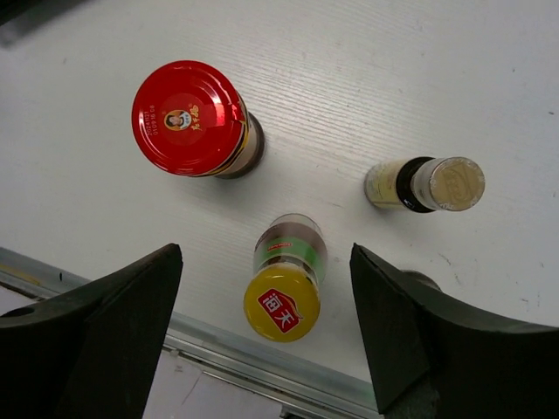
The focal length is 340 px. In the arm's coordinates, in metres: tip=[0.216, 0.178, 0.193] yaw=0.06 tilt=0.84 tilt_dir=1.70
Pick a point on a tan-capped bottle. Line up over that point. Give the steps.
Tan-capped bottle: pixel (436, 182)
Spot straight below the gripper: (273, 243)
Gap right in the image ≈ 0.082 m
Gap up in the image ≈ 0.033 m
Image right, in the arm's axes = (cos(yaw), sin(yaw)) = (cos(0.06), sin(0.06)) = (0.998, 0.060)
Image up, in the arm's axes = (-sin(yaw), cos(yaw)) = (-0.060, 0.998)
Move = gap right × image right + gap up × image up = 0.082 × (0.998, 0.060) + 0.033 × (-0.060, 0.998) = (0.080, 0.038) m
Target = tip + move = (0.216, 0.178) + (0.080, 0.038) = (0.296, 0.216) m
Distance to move = √(0.080² + 0.038²) = 0.089 m
Lined up to begin with (within 0.02 m)? 0.089 ≥ 0.02, so no
